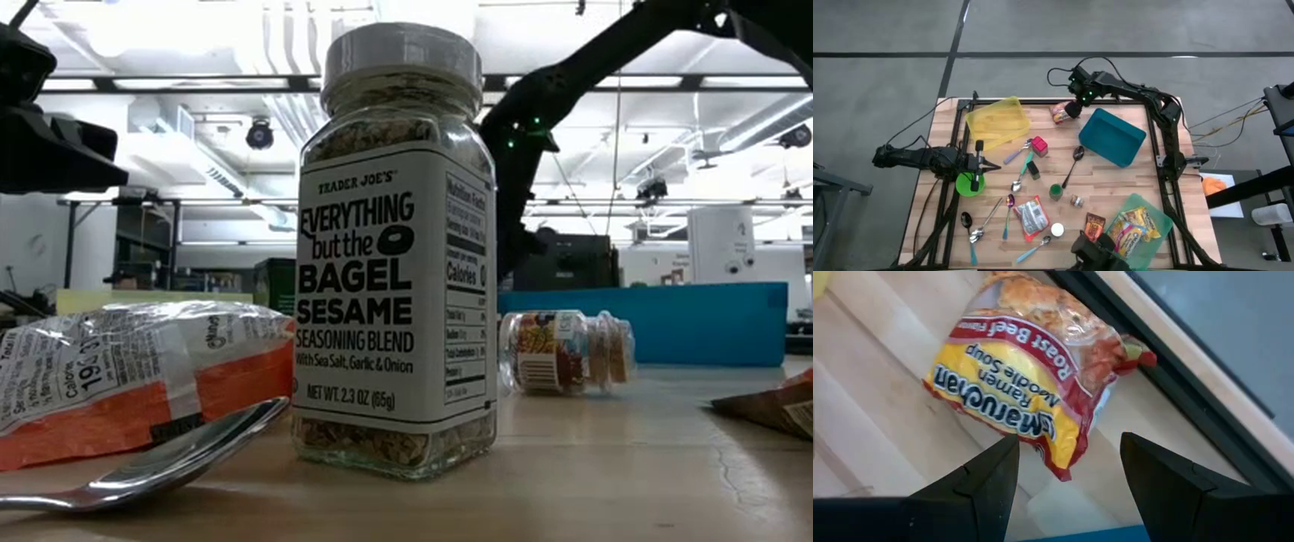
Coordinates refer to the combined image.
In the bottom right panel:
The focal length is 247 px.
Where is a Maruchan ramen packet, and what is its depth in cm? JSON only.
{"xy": [1031, 384], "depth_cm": 14.3}
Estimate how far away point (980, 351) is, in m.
0.148
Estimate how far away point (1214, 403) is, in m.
0.176
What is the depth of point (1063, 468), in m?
0.151
